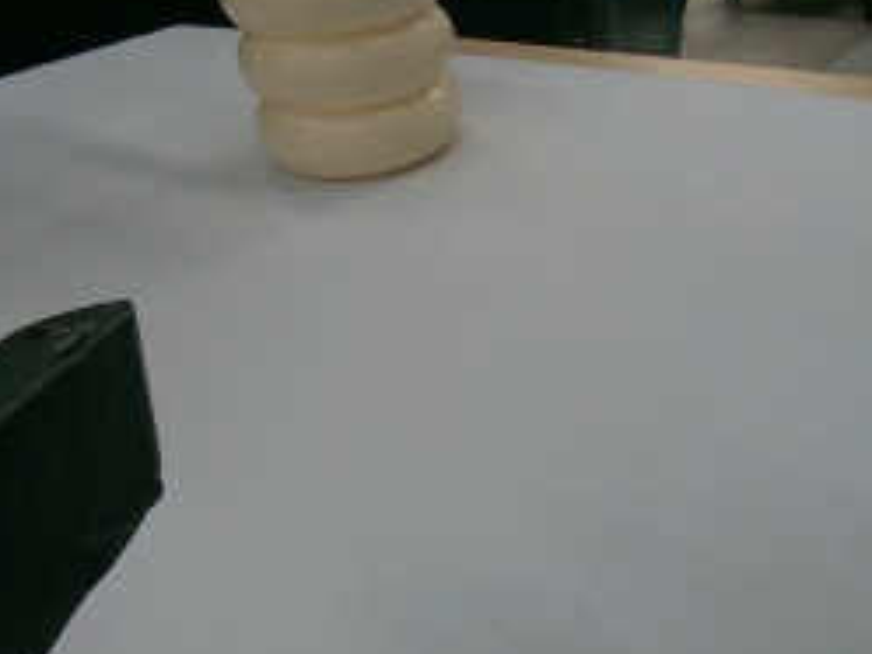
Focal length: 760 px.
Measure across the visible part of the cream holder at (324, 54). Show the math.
Physical size ~ 9.8 cm
Edge pixels: (242, 71), (451, 29)
Size in the image = sqrt((451 - 242)**2 + (71 - 29)**2) = 213 px
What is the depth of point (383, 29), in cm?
33.1
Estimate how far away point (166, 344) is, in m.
0.263
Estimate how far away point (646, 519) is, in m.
0.180
